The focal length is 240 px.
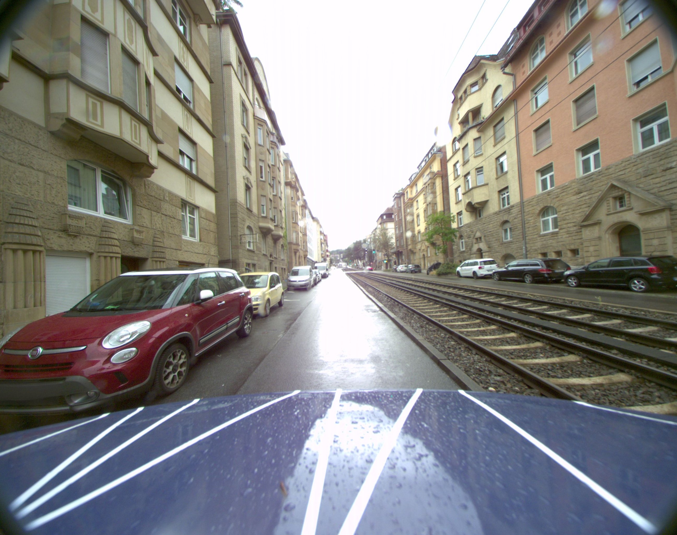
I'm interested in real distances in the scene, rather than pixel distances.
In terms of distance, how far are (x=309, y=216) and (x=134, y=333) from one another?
57418 mm

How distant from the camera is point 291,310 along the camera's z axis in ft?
32.2

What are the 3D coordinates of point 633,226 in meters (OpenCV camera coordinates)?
(16.11, -2.37, 13.04)

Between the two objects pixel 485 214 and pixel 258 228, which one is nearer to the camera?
pixel 258 228

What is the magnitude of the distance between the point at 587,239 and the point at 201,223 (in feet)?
75.7

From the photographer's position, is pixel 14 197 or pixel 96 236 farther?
pixel 96 236

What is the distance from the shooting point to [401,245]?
5866 cm

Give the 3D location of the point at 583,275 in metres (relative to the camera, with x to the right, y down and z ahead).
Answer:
(11.58, 0.26, 11.32)

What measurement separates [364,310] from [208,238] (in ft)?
29.9

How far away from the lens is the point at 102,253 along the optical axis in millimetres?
6748

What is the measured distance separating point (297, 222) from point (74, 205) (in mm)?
31249

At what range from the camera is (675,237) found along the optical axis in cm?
1137

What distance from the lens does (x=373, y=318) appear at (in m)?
7.72

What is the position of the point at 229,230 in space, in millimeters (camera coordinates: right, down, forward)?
(-7566, -2709, 16355)

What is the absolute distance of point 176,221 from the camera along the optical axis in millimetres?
10167

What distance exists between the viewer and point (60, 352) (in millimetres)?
2428

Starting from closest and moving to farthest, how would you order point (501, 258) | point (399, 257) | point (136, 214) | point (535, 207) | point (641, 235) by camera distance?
point (136, 214) < point (641, 235) < point (535, 207) < point (501, 258) < point (399, 257)

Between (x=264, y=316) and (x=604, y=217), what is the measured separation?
20.1 m

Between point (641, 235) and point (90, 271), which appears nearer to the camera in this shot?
point (90, 271)

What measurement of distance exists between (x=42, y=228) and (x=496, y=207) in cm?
2986

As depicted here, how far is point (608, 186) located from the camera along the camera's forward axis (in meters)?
13.7

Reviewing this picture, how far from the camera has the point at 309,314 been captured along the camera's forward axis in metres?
8.69

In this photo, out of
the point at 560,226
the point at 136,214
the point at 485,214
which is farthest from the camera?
the point at 485,214
